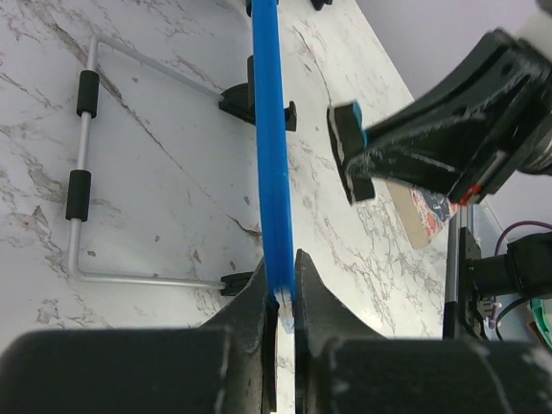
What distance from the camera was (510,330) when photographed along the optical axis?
69.9 cm

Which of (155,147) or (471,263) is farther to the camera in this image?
(471,263)

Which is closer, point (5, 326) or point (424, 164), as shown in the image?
point (5, 326)

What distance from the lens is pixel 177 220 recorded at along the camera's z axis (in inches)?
9.82

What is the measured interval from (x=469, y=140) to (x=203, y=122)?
19.2 cm

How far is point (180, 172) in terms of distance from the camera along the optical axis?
0.864 feet

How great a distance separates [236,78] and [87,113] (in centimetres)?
14.9

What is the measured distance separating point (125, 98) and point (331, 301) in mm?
212

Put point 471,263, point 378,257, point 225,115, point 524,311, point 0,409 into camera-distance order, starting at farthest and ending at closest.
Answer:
1. point 524,311
2. point 471,263
3. point 378,257
4. point 225,115
5. point 0,409

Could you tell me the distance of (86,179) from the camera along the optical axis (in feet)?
0.685

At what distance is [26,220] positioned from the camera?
18.7 cm

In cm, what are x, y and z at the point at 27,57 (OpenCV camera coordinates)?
(-13.7, -8.2, 21.3)

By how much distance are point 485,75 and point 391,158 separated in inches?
2.97

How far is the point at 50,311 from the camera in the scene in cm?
18.2

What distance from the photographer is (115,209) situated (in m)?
0.222

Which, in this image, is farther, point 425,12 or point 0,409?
point 425,12

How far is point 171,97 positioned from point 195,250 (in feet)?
0.376

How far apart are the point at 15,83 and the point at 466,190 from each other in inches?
11.03

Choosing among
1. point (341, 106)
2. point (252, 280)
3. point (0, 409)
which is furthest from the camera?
point (341, 106)

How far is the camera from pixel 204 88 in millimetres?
305

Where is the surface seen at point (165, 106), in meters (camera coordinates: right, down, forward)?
(-0.078, -0.071, 0.271)

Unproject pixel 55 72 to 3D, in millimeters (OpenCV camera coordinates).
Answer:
(-128, -78, 222)

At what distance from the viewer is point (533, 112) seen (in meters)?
0.217
